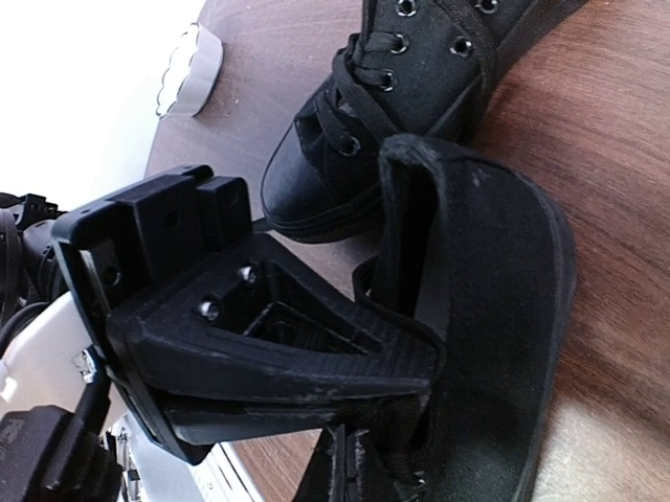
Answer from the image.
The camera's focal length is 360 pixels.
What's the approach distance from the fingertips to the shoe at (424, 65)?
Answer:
77 mm
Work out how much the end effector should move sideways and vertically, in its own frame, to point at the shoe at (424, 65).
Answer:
31 mm to the right, 103 mm up
